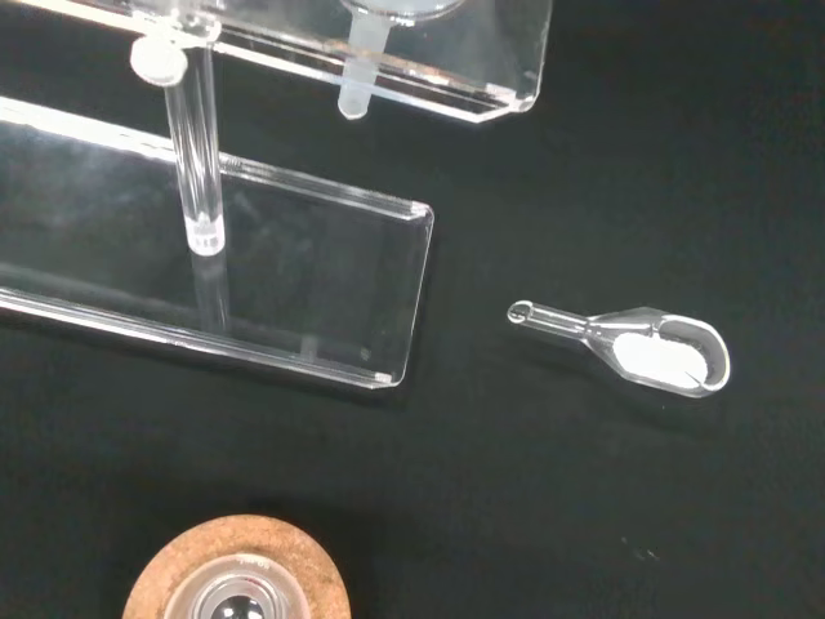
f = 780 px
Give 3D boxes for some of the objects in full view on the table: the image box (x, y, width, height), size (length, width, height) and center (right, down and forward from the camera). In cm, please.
glass weighing funnel: [508, 300, 223, 97]; [10.2, 3.2, 1.9]; [9.7, 1.5, 36.7] cm

